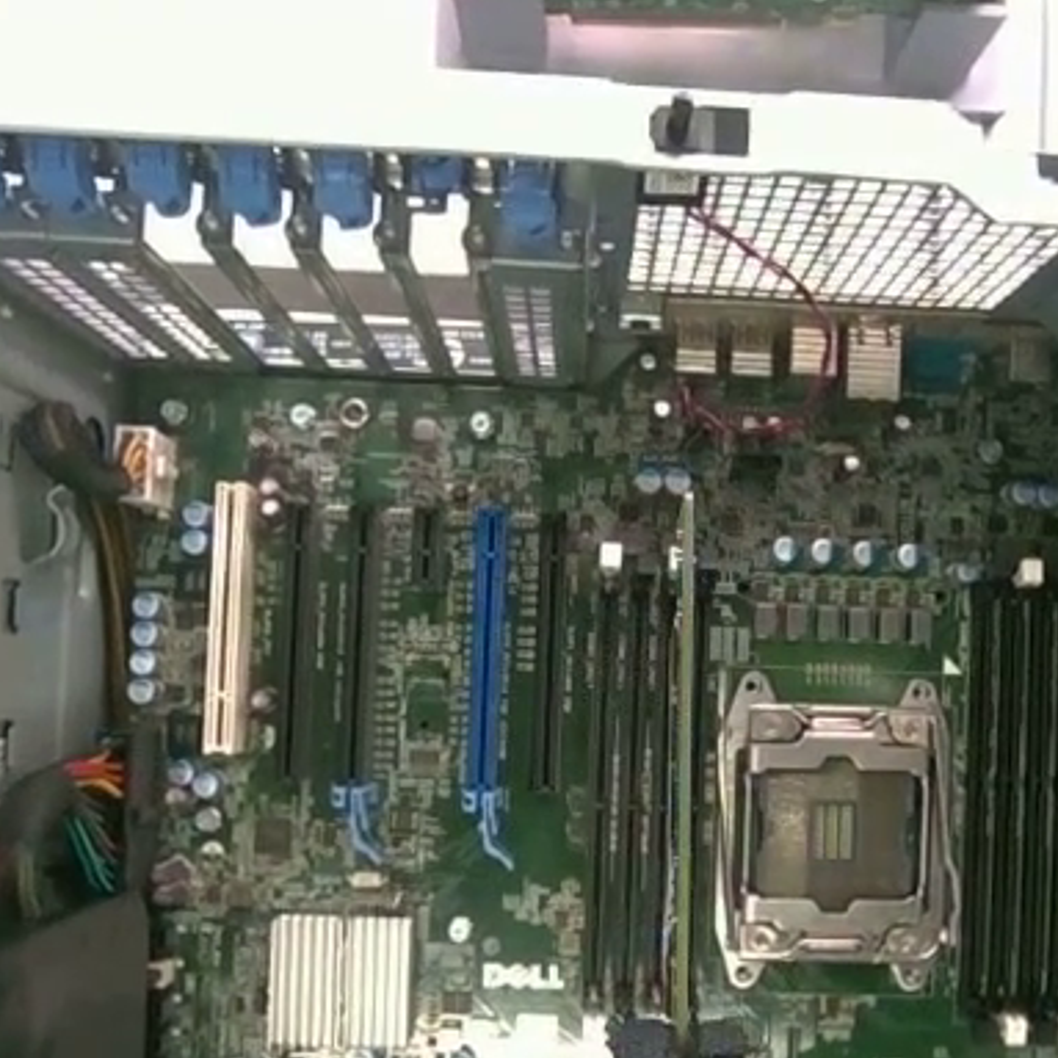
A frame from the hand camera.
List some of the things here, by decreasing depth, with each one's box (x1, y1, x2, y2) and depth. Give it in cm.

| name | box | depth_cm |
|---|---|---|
| black memory slot | [959, 586, 997, 1008] | 36.1 |
| black memory slot | [989, 591, 1025, 1006] | 36.1 |
| silver CPU socket | [715, 671, 956, 992] | 35.8 |
| black memory slot | [633, 586, 680, 1011] | 35.7 |
| black memory slot | [583, 580, 622, 1008] | 35.7 |
| black memory slot | [677, 569, 727, 1003] | 35.7 |
| black memory slot | [610, 575, 655, 1011] | 35.6 |
| black memory slot | [530, 514, 569, 793] | 35.5 |
| black memory slot | [334, 508, 384, 782] | 35.3 |
| black memory slot | [276, 506, 320, 782] | 34.9 |
| blue expansion slot | [461, 506, 514, 867] | 34.3 |
| white expansion slot | [202, 481, 260, 757] | 33.9 |

